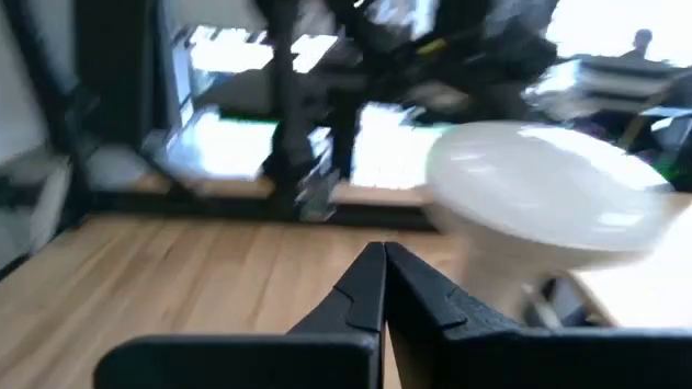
What's the camera's distance to pixel (336,14)? (Unit: inches) Number only.
16.6
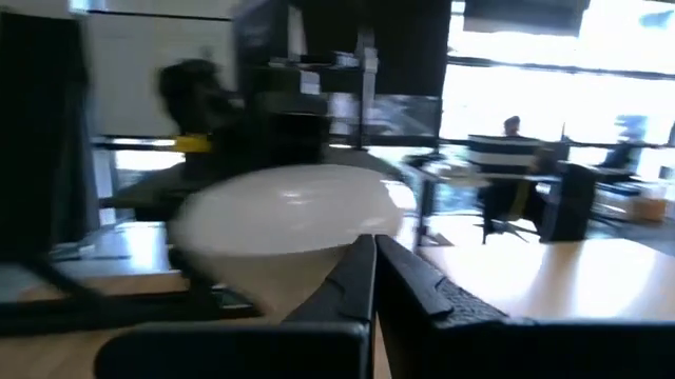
What's the camera's distance to pixel (198,74)? (Unit: inches) Number only.
17.5
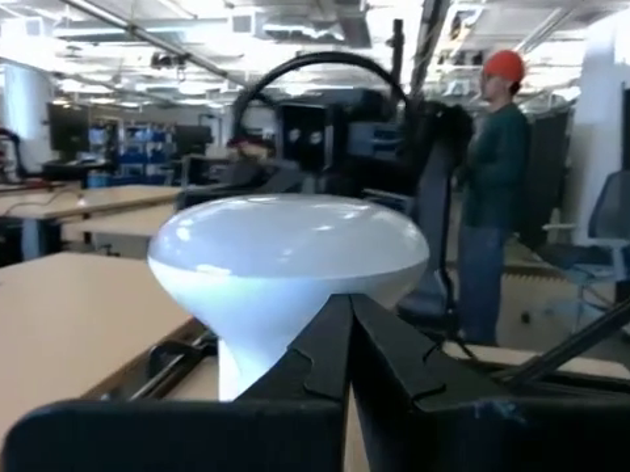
What's the camera's distance to pixel (626,262)? (Unit: inches) Number only.
104.2
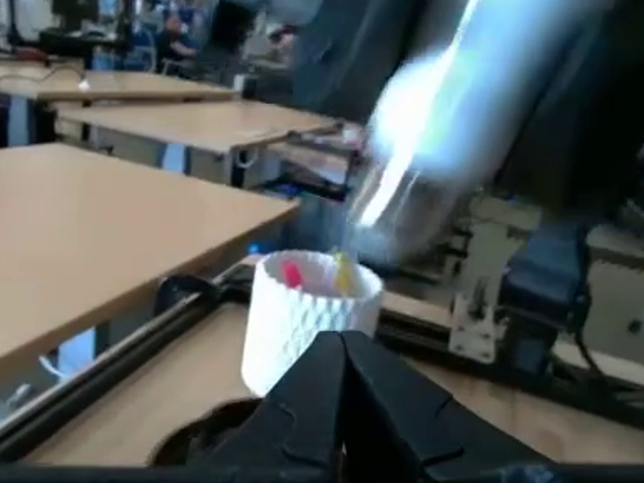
What's the camera's distance to pixel (171,109)? (Unit: inches) Number only.
107.4
